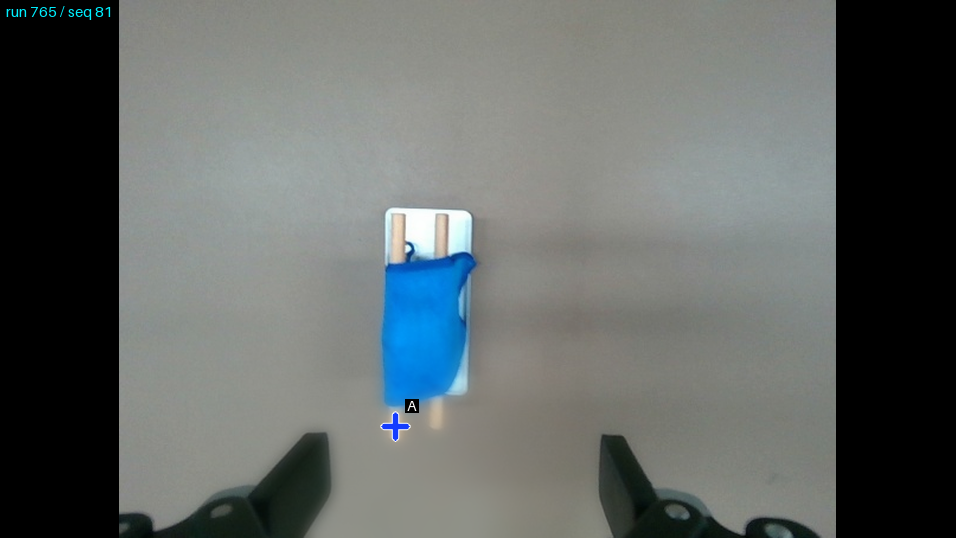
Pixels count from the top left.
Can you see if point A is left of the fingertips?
Yes.
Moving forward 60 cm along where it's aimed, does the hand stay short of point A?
No.
